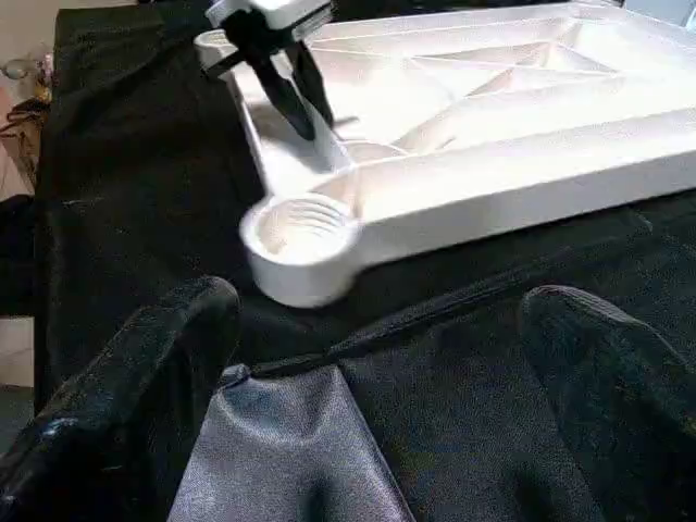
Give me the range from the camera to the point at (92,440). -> 5 cm, roughly.
